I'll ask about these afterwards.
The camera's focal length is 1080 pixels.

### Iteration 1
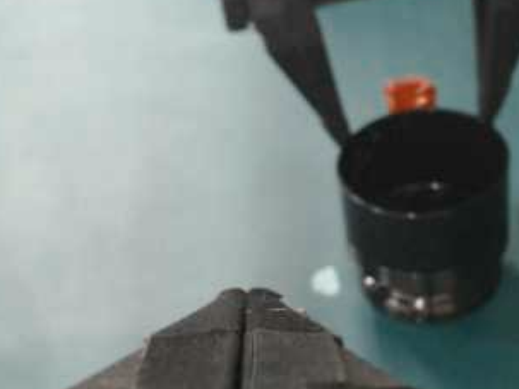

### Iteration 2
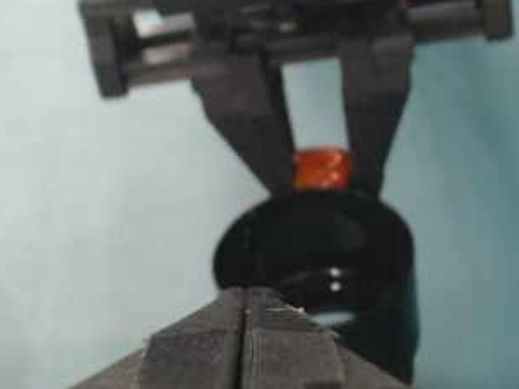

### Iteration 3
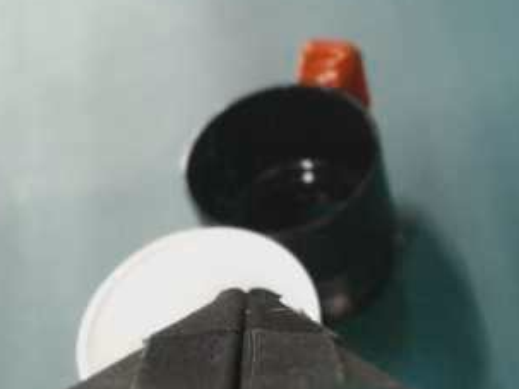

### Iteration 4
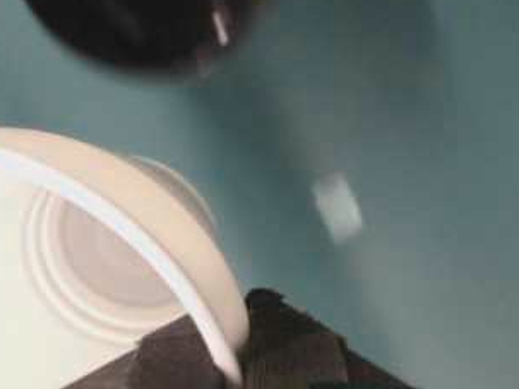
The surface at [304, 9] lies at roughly 0.358 m from the camera.
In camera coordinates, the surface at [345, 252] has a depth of 0.377 m.
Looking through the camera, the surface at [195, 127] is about 0.373 m away.
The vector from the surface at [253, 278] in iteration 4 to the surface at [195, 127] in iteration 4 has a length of 0.057 m.
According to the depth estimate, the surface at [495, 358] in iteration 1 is 0.446 m from the camera.
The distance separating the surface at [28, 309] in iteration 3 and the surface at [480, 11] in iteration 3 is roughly 0.247 m.
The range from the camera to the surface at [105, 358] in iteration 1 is 0.483 m.
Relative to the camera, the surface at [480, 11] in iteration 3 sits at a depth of 0.510 m.
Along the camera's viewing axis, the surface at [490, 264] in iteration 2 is 0.491 m out.
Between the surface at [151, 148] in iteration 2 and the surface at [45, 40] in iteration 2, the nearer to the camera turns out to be the surface at [151, 148] in iteration 2.
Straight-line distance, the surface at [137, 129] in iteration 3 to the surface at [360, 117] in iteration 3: 0.151 m.
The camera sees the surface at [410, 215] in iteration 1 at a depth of 0.422 m.
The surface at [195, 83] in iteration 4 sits 0.370 m from the camera.
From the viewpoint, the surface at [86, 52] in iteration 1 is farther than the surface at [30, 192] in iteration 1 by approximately 0.106 m.
